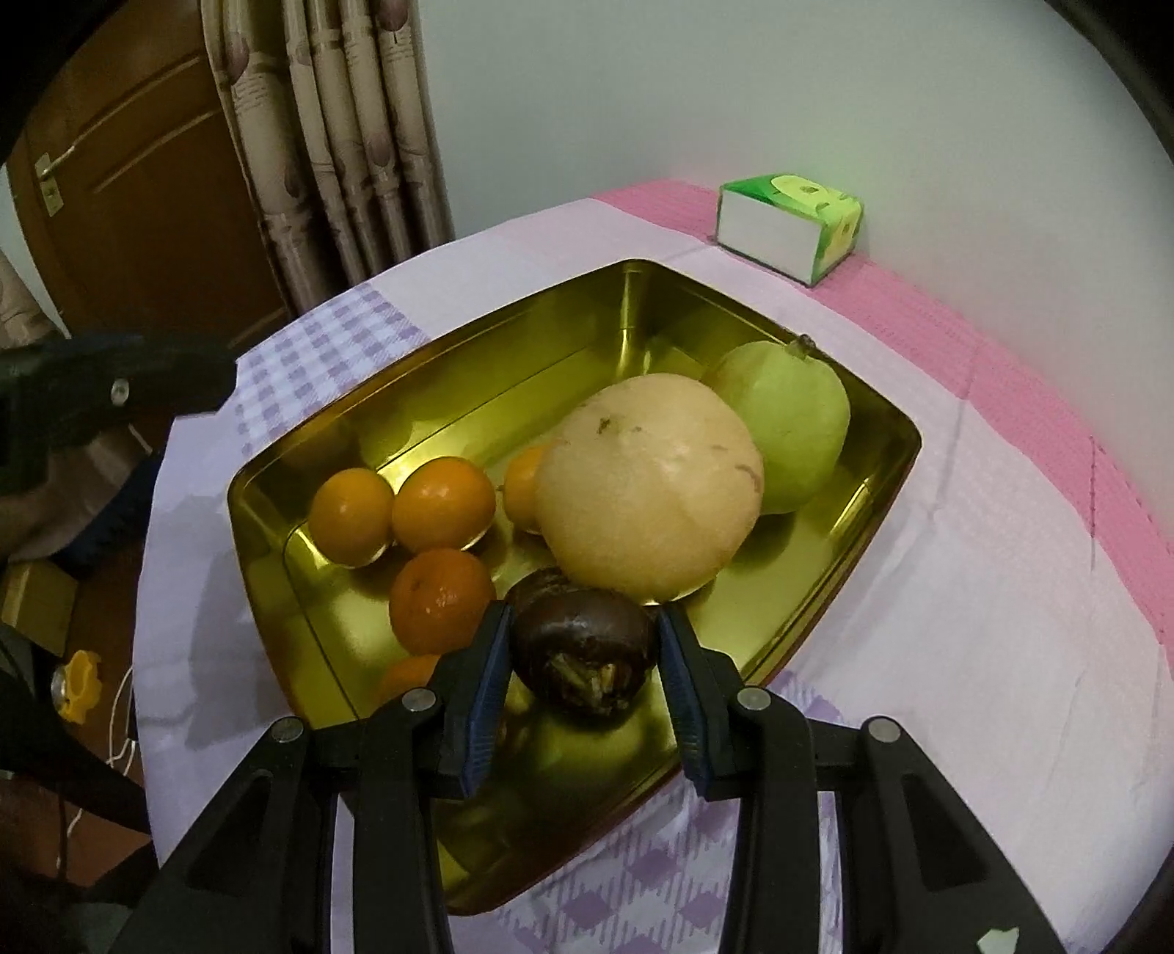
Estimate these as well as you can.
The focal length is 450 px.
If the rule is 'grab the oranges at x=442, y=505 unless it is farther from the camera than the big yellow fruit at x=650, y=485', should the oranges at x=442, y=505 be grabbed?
no
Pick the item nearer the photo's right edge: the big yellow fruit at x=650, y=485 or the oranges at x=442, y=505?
the big yellow fruit
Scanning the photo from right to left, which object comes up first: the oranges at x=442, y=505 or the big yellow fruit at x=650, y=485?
the big yellow fruit
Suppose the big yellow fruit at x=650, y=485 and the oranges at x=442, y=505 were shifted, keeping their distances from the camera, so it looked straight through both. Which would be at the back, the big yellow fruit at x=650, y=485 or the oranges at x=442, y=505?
the oranges
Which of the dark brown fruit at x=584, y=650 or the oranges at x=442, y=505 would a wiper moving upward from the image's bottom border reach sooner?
the dark brown fruit
